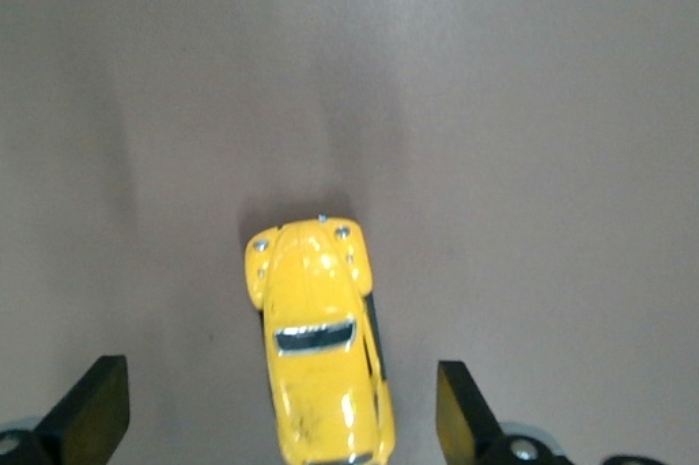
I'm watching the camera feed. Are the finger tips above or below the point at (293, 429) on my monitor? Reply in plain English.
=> The finger tips appear above the point at (293, 429) in the 2D image.
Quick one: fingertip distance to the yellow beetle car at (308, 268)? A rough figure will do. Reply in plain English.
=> Approximately 0.04 metres.
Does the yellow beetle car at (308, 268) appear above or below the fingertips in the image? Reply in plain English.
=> In the image, the yellow beetle car at (308, 268) is above the fingertips.
